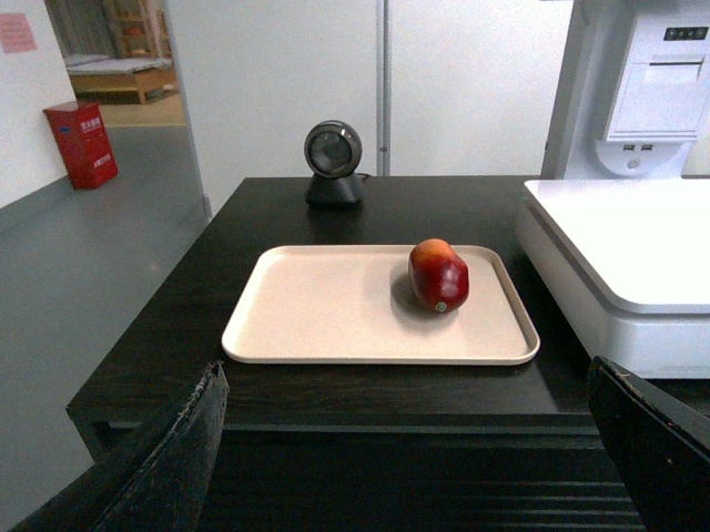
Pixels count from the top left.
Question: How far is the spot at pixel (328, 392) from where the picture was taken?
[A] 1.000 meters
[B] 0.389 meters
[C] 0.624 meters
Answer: [B]

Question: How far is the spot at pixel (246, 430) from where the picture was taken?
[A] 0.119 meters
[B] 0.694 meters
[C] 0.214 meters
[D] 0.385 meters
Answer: [D]

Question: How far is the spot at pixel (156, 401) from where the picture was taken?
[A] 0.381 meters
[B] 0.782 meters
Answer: [A]

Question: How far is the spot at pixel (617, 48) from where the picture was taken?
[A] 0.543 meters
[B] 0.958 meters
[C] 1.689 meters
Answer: [A]

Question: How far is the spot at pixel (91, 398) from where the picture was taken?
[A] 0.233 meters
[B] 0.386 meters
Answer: [B]

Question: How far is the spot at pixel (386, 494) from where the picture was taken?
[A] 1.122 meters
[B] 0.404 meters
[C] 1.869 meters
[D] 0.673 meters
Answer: [B]

